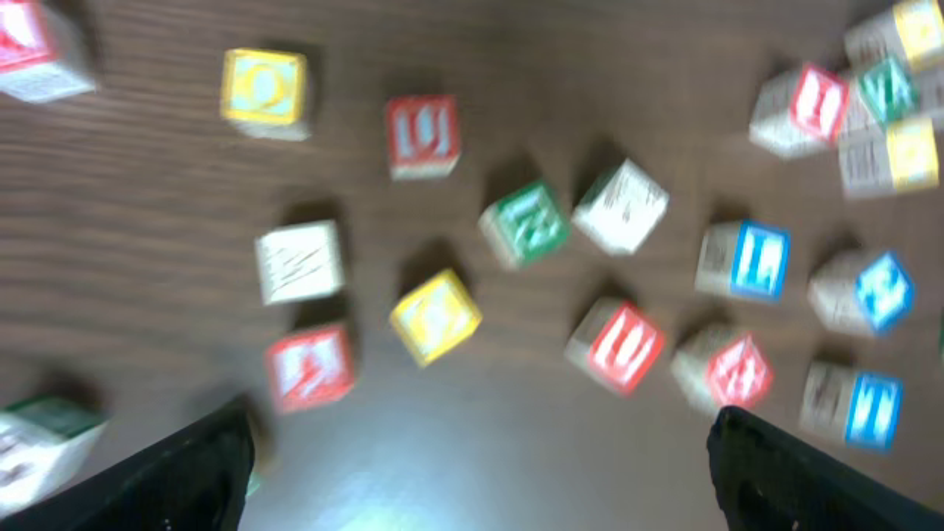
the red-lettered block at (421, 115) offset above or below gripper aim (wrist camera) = 0.038 metres up
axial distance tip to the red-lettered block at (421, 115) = 0.156 metres
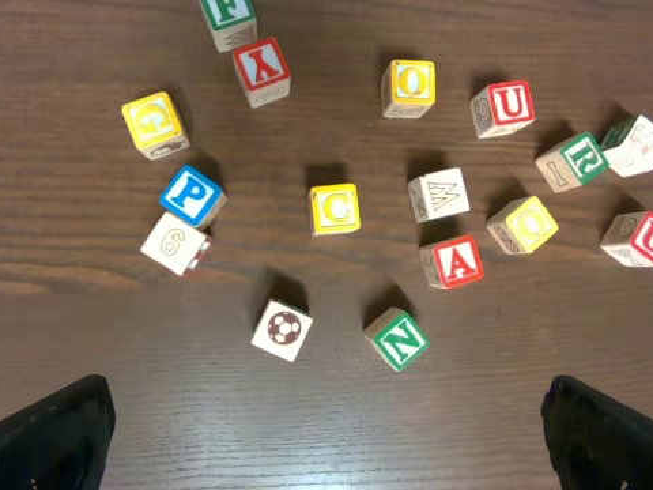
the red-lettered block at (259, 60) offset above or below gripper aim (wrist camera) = 0.054 metres up
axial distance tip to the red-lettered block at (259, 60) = 0.238 metres
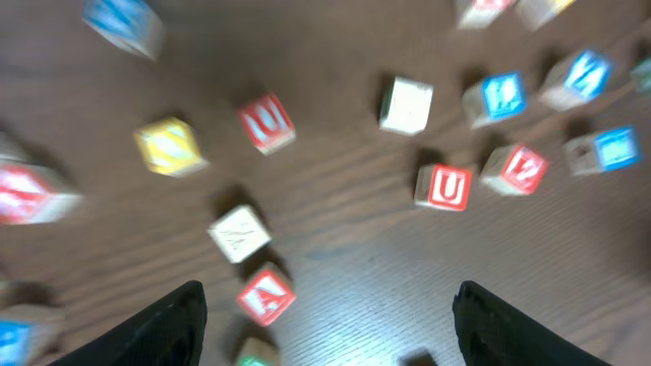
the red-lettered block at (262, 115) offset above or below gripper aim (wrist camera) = 0.012 metres up
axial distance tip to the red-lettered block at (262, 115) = 0.161 metres
